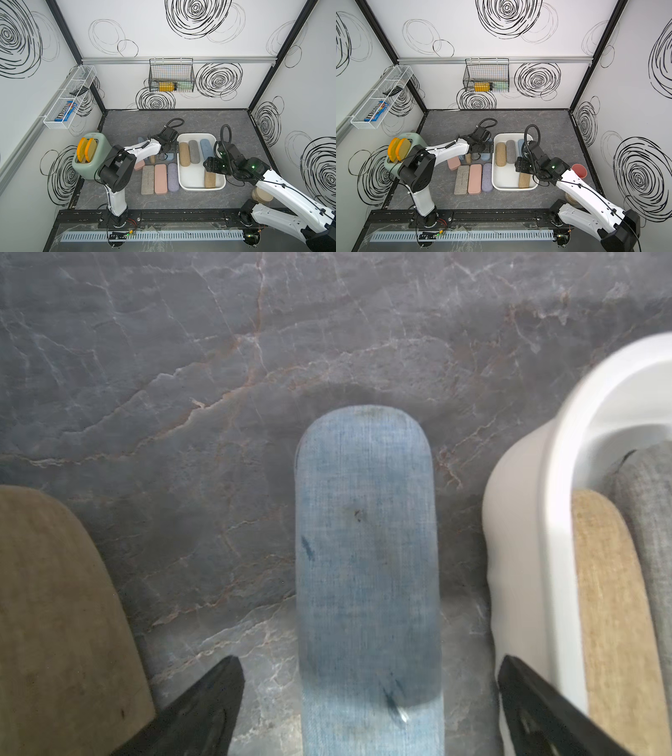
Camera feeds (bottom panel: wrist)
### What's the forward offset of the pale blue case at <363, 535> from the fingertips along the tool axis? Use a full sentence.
Along the tool axis, the pale blue case at <363, 535> sits beyond the tool tip by 3.1 cm.

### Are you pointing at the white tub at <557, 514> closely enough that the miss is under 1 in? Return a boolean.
False

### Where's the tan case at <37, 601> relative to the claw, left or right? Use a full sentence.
Measured against the claw, the tan case at <37, 601> lies left.

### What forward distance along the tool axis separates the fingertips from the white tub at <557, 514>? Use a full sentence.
Along where the gripper points, the separation between its tips and the white tub at <557, 514> is 0.7 cm.

